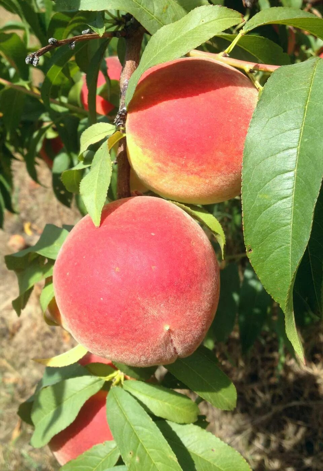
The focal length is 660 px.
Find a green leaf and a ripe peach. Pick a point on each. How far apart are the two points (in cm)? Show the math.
Green leaf: at (183, 38), depth: about 28.7 cm
Ripe peach: at (137, 282), depth: about 28.9 cm
Gap in the image plane: about 10.8 cm
Depth gap = 28.9 - 28.7 = 0.2 cm
Total distance = sqrt(gap in the image plane^2 + depth gap^2) = sqrt(10.8^2 + 0.2^2) = 10.8 cm
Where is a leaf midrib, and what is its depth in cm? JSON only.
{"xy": [294, 179], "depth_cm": 26.0}
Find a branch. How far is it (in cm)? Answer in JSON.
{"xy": [122, 112], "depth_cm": 31.4}
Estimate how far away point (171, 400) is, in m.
0.350
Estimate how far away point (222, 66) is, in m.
0.306
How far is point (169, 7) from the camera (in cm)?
31.7
